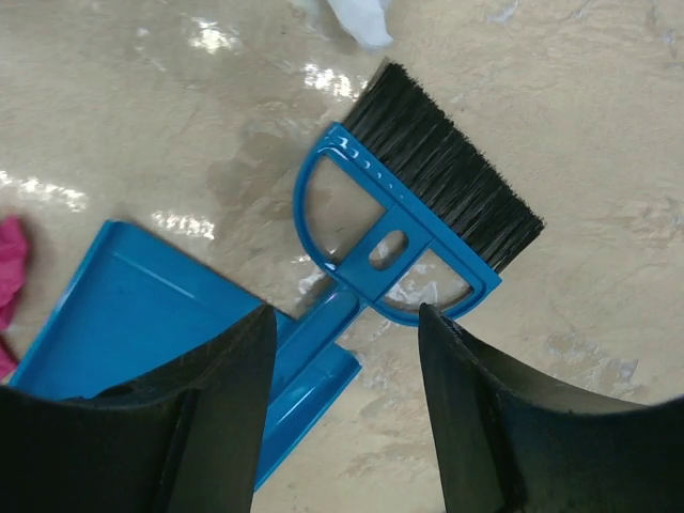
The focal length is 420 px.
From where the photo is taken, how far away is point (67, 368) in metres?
0.18

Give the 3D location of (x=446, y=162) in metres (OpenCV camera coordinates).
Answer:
(0.040, -0.042, 0.176)

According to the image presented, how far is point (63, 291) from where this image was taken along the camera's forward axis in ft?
0.56

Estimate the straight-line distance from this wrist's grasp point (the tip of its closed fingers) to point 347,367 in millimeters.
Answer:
68

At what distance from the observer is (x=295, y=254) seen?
0.18 meters

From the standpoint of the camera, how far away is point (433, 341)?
0.12m

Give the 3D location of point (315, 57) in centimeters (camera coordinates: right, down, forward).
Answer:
(-1.3, -7.6, 15.4)

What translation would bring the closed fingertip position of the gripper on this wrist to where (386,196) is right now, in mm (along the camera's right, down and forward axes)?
(16, -46, 27)

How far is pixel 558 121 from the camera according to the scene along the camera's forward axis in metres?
0.18

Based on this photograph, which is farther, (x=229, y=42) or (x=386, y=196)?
(x=386, y=196)

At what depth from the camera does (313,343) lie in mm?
199

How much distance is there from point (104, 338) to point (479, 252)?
0.17 m

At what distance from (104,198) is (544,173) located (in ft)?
0.61

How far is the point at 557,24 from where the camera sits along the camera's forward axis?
0.16 meters

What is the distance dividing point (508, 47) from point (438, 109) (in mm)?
36

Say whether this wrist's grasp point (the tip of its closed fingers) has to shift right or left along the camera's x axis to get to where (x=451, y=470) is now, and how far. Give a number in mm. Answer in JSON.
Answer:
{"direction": "right", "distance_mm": 25}

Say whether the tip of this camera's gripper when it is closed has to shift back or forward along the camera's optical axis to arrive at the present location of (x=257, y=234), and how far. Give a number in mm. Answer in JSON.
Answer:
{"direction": "forward", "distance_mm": 27}

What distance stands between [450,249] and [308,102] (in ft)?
0.29

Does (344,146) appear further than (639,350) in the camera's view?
No

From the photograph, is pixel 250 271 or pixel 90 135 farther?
pixel 250 271

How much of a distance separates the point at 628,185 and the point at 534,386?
16.9 cm

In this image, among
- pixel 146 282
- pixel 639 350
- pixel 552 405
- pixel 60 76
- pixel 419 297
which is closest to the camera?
pixel 552 405

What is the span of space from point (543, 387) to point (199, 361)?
0.07 m

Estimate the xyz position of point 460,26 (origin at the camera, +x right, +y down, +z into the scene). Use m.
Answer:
(0.042, -0.090, 0.158)

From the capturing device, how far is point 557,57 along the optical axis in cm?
17.0

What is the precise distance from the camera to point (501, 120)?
0.18 m

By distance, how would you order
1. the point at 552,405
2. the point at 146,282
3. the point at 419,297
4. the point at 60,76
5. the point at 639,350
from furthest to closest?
the point at 639,350, the point at 419,297, the point at 146,282, the point at 60,76, the point at 552,405
